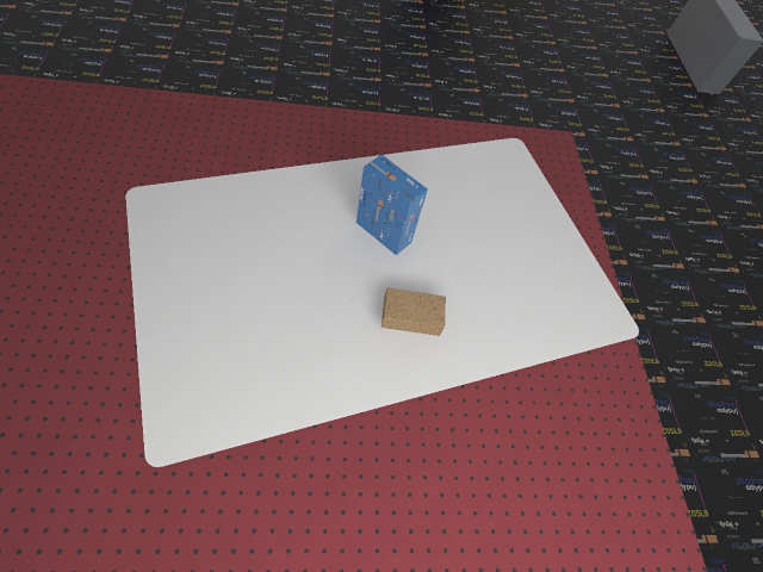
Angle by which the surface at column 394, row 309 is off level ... 0 degrees
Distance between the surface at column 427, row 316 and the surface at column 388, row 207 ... 14.7 centimeters
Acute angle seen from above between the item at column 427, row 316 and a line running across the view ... 5 degrees
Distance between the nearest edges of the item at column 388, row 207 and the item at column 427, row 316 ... 7.1 centimeters
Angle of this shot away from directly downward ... 32 degrees
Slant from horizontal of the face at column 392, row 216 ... 90 degrees
